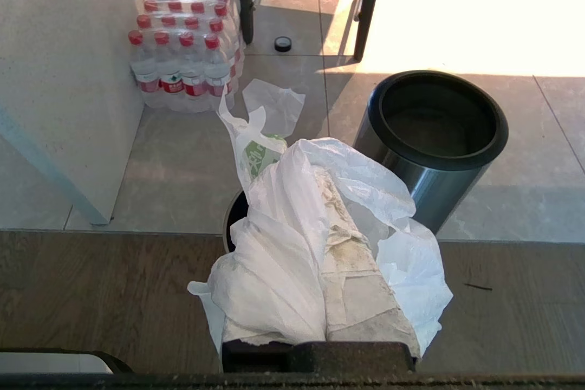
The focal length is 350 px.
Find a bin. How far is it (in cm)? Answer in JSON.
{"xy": [433, 126], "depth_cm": 62.0}
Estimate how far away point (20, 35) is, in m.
0.526
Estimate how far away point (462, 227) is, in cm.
78.7
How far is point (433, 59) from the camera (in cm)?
108.8
